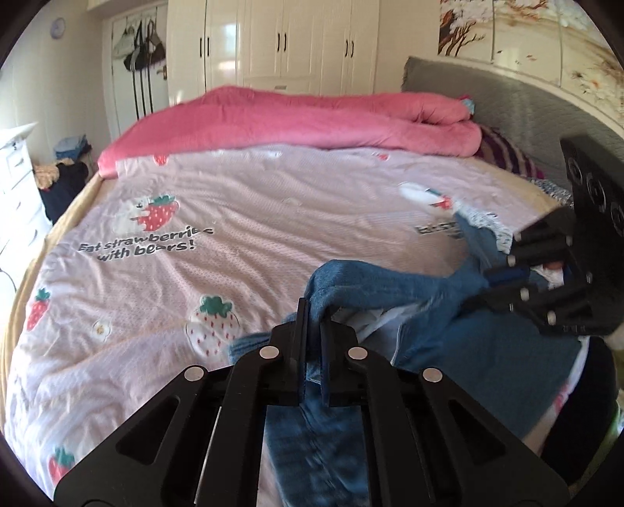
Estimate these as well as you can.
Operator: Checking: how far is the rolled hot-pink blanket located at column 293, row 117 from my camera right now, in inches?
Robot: 24.1
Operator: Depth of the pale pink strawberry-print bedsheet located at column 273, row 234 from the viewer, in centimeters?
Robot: 34.0
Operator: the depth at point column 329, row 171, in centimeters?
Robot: 52.1
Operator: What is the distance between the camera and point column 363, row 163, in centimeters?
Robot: 56.4
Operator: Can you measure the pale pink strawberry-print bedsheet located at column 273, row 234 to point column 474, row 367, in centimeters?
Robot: 29.7
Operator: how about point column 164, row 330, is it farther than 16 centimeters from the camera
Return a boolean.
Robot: true
